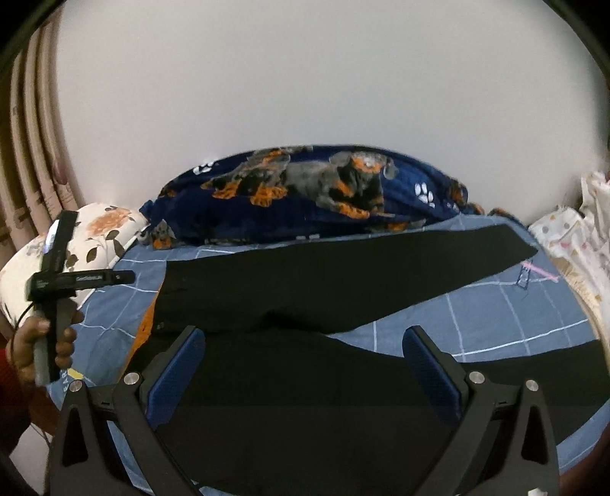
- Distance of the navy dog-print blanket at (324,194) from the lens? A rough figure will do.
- Estimated at 17 inches.
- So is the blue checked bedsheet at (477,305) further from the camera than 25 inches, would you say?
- no
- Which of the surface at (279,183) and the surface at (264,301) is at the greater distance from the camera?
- Probably the surface at (279,183).
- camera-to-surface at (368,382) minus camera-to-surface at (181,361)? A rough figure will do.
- It's 6 inches deeper.
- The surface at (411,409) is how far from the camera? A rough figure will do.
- About 8 inches from the camera.
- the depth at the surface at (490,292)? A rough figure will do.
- About 12 inches.
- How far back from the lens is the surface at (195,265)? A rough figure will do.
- It's roughly 17 inches from the lens.
